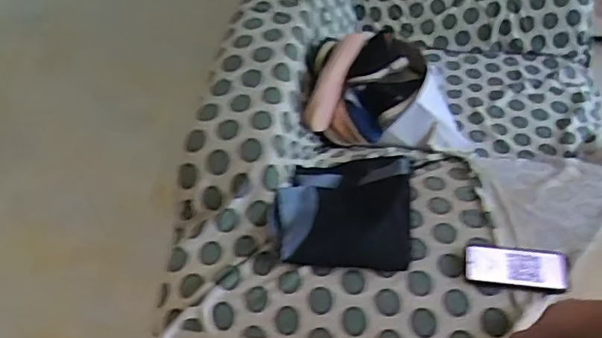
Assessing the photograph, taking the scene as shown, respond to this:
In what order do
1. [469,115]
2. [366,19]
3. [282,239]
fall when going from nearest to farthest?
1. [282,239]
2. [469,115]
3. [366,19]

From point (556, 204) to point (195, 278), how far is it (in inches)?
26.73

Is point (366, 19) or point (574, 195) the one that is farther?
point (366, 19)

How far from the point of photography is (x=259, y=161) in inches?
41.92

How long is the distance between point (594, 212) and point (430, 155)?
1.086ft

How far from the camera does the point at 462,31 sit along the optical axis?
5.166ft

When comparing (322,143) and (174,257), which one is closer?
(174,257)

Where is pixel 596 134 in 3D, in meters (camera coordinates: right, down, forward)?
(0.708, -0.083, 1.362)

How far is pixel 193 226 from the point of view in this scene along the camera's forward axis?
3.601ft

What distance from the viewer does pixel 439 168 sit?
116.0 centimetres

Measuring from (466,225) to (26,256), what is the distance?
1.37m

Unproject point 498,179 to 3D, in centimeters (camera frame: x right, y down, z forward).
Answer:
(38.8, 2.1, 112.0)

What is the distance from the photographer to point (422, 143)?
129.5 centimetres

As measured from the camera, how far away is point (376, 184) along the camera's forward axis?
3.569ft

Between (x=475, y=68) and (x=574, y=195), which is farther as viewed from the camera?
(x=475, y=68)

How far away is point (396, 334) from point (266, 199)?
33.1 cm

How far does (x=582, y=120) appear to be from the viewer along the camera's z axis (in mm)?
1412

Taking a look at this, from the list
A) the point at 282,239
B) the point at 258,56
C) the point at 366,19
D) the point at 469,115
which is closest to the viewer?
the point at 282,239

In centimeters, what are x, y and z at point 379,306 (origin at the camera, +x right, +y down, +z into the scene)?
(13.3, 23.2, 96.1)

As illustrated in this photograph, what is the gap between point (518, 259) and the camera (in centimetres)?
95.6

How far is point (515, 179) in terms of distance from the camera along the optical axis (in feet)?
3.67

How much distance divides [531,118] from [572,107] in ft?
0.37

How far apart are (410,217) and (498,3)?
0.78 metres
